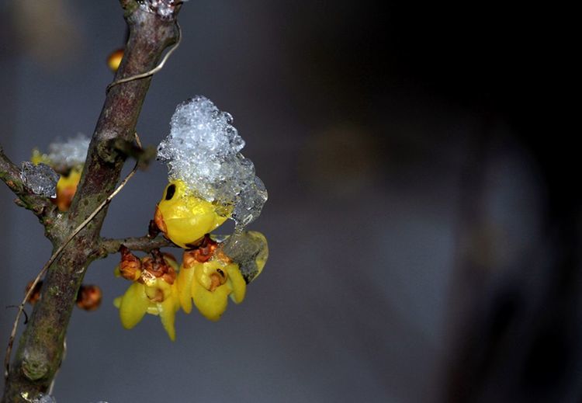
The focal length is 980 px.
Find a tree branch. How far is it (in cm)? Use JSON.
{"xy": [133, 244], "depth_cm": 21.8}
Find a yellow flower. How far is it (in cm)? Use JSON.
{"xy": [150, 293], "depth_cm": 22.3}
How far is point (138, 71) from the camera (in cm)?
20.6
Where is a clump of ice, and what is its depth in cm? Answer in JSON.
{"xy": [212, 159], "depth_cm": 21.8}
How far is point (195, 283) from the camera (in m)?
0.22
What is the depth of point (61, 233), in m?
0.21
